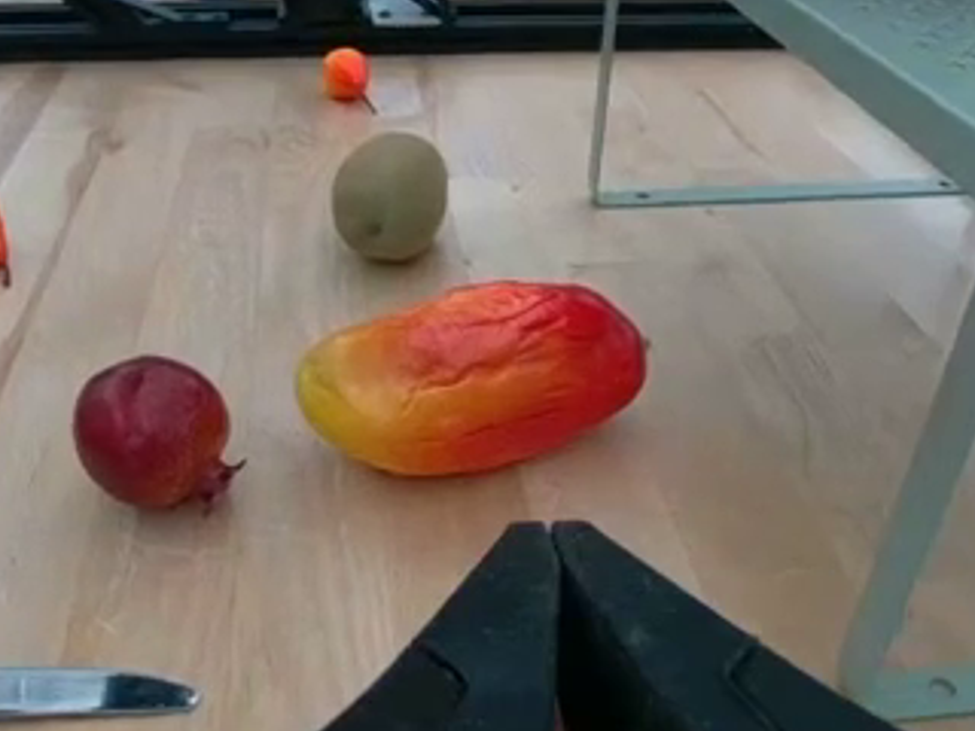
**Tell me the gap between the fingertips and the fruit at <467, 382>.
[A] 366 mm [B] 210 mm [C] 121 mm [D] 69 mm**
[B] 210 mm

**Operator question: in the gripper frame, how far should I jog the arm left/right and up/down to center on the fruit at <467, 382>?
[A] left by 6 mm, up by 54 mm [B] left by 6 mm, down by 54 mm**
[B] left by 6 mm, down by 54 mm

